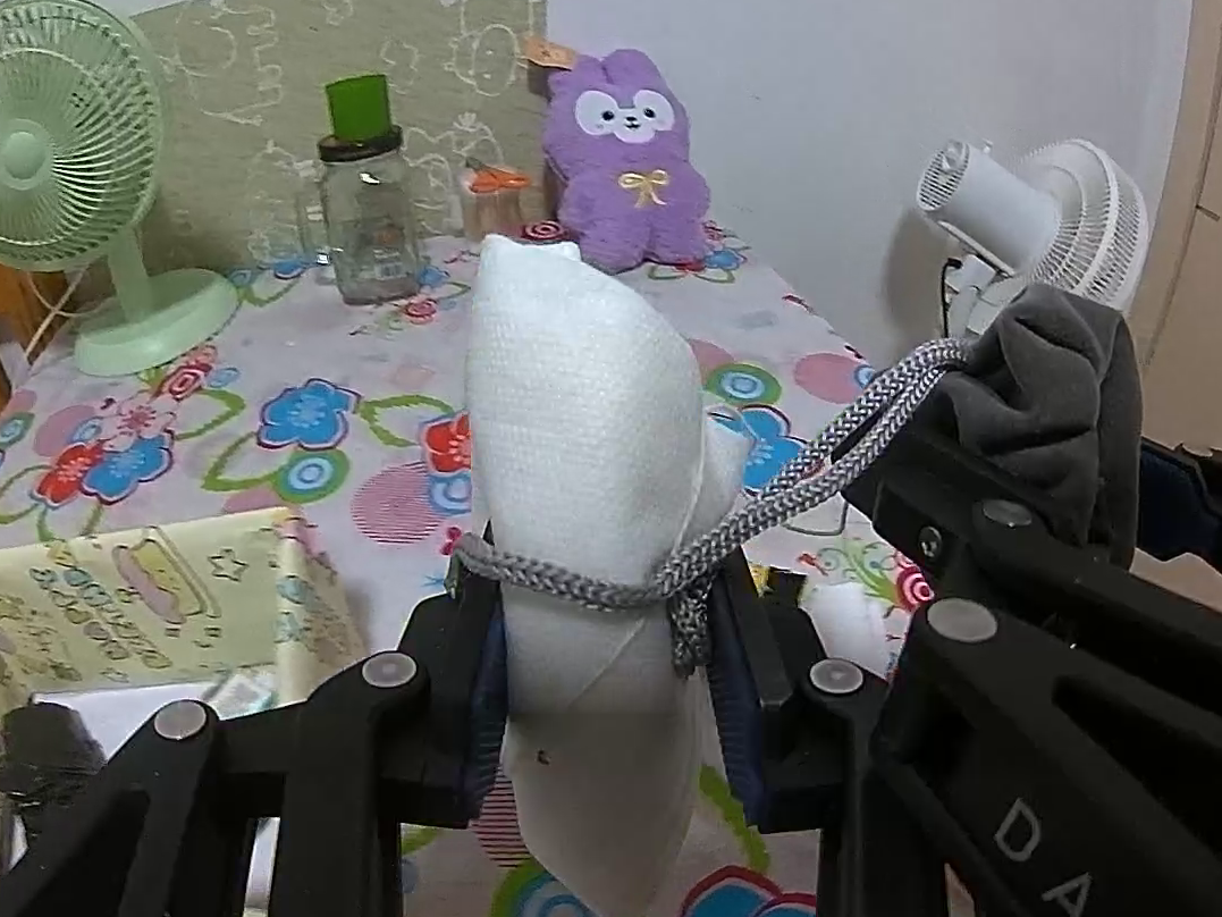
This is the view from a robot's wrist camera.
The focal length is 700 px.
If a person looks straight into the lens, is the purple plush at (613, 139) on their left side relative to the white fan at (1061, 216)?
No.
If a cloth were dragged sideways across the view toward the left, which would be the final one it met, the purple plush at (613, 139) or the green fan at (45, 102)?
The green fan.
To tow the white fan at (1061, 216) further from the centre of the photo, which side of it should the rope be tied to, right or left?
Right.
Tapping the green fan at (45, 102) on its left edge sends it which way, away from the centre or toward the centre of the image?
Toward the centre.
